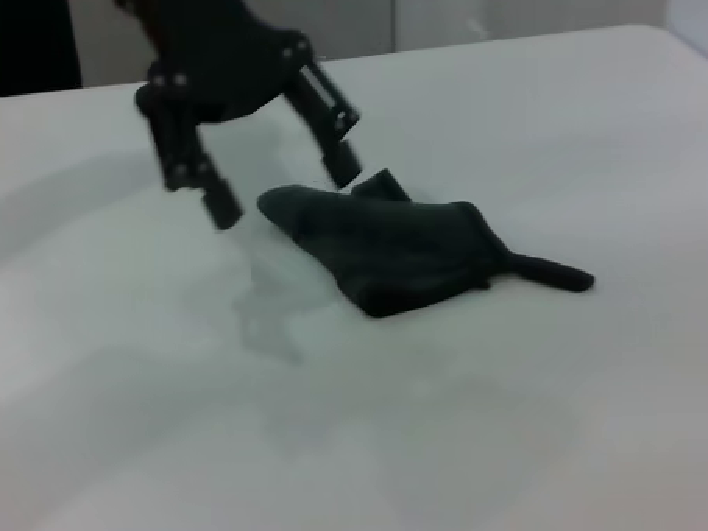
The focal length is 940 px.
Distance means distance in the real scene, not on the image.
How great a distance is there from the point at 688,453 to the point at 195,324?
0.823ft

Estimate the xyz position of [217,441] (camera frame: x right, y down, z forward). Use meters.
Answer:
(-0.063, 0.082, 0.431)

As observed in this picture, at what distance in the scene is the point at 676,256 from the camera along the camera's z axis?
1.818ft

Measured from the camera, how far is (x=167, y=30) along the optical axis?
0.397 meters

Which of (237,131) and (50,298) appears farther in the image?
(237,131)

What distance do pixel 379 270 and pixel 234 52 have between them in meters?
0.158

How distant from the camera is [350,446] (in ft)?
1.407

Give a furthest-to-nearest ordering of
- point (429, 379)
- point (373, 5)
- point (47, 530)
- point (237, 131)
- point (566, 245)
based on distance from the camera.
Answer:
point (373, 5), point (237, 131), point (566, 245), point (429, 379), point (47, 530)

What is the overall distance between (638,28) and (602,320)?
1.354 ft

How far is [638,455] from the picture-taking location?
0.427 meters

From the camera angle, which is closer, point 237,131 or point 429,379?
point 429,379

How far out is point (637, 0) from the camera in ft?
3.593

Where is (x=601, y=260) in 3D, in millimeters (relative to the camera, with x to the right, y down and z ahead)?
(141, -2, 551)

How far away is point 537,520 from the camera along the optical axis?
39.5 centimetres

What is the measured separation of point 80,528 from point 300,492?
94 millimetres

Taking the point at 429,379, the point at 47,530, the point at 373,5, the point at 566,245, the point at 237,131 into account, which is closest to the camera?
the point at 47,530

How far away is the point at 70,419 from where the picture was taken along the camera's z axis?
44.2 centimetres

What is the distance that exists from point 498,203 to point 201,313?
20.8cm

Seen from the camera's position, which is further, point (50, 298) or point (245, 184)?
point (245, 184)

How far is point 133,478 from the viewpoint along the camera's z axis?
41.2cm

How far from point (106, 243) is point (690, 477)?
1.138 feet

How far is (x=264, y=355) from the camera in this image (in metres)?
0.481

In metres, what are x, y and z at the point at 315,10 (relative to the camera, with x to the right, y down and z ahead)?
(-0.076, -0.505, 1.899)
